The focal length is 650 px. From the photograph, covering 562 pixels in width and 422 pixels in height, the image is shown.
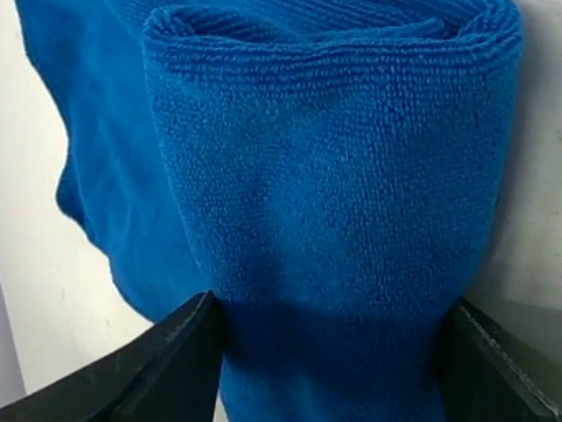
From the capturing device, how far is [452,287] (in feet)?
0.412

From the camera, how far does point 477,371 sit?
109 millimetres

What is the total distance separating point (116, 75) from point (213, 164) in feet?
0.448

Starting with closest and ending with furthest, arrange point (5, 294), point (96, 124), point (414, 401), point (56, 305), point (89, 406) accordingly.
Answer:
point (89, 406) < point (414, 401) < point (96, 124) < point (56, 305) < point (5, 294)

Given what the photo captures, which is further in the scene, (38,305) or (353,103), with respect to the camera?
(38,305)

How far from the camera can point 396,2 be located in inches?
5.10

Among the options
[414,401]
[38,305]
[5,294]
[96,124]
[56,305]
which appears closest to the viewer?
[414,401]

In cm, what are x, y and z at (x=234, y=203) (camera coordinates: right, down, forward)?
(-0.9, -0.1, 12.5)

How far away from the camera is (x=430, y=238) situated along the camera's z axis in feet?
0.388

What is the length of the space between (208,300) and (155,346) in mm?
32

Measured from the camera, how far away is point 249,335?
14.5 cm

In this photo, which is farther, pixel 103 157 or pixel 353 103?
pixel 103 157

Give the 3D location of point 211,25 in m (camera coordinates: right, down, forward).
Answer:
(-0.012, -0.032, 0.115)

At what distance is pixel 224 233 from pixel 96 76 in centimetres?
15.2

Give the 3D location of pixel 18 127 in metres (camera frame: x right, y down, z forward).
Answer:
(-0.183, -0.058, 0.472)

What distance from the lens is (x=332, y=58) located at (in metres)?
0.105

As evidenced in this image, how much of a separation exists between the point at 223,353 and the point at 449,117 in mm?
77

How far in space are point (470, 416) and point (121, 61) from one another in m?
0.177

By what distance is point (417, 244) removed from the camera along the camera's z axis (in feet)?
0.389

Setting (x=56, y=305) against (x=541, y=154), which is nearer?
(x=541, y=154)

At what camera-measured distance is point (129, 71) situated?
0.234 metres

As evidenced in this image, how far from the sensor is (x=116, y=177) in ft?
0.857
